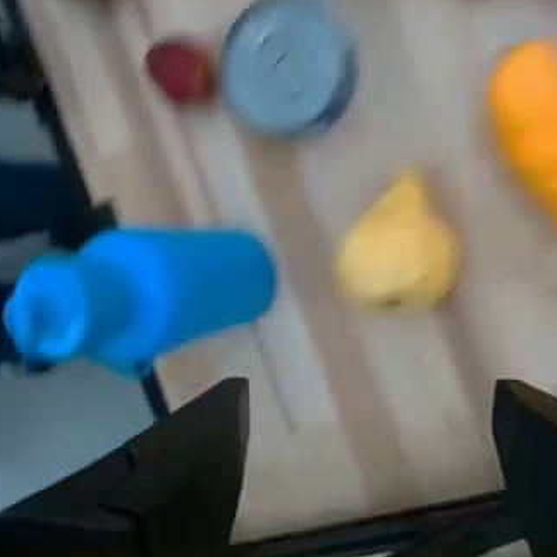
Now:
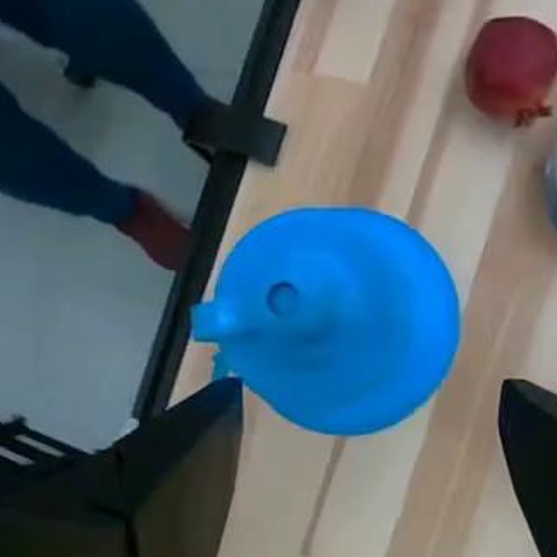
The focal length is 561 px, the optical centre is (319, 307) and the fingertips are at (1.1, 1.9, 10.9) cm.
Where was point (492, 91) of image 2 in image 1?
[184, 93]
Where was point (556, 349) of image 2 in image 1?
[333, 204]
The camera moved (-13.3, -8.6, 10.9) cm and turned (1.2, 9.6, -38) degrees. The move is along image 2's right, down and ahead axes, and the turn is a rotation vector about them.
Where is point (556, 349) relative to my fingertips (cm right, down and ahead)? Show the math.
Same point in image 1: (333, 204)
Lens distortion: small
Corrected for the turn = (333, 204) rotated by (-1.2, -9.6, 38) degrees = (302, 216)
Disparity in x = 302 − 556 = -254 px
Pixels from centre = 302 − 319 = -17 px
Depth = (focal length × move right − pixels from centre × move ahead) / disparity = (561 × (-13.3) − (-17) × 10.9) / (-254) = (-7461.3 − (-185.3)) / (-254) = -7276 / (-254) = 28.6 cm
Right of the camera = (x − centre x) × depth / focal length = (556 − 319) × 28.6 / 561 = 12.1 cm
Down from the camera = (y − centre y) × depth / focal length = (349 − 307) × 28.6 / 561 = 2.1 cm
From the fingertips = (right, down, depth) − fingertips = (12.1, 2.1, 28.6) − (1.1, 1.9, 10.9) = (11.0, 0.2, 17.7) cm
Between the fingers? no
